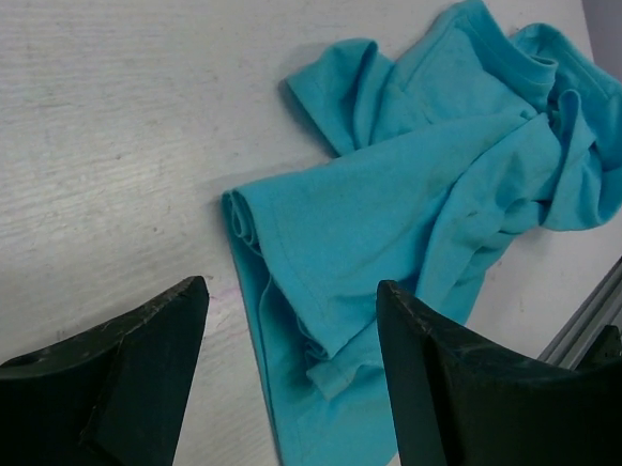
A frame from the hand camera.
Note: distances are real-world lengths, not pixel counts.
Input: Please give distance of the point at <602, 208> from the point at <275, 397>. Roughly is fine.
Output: 33 cm
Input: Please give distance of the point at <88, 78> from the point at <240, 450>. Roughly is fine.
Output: 18 cm
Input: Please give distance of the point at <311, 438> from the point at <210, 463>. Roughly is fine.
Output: 6 cm
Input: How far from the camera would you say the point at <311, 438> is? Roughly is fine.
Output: 23 cm
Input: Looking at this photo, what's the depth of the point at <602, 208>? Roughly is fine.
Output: 37 cm
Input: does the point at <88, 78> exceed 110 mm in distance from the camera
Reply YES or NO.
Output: YES
